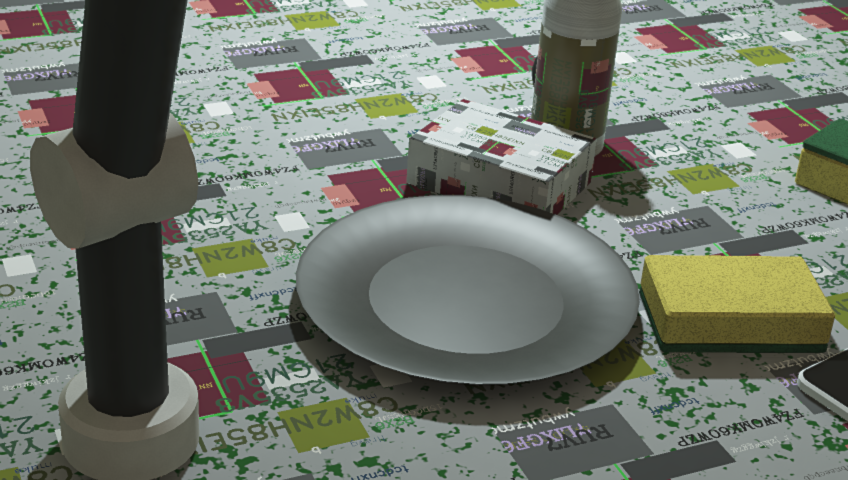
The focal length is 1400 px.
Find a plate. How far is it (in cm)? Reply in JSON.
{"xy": [467, 289], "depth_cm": 89.5}
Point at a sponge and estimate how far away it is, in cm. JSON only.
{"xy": [735, 304], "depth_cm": 85.2}
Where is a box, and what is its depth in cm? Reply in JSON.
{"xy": [500, 157], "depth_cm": 98.0}
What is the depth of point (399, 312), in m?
0.869
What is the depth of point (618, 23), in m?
1.025
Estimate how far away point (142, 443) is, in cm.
71.1
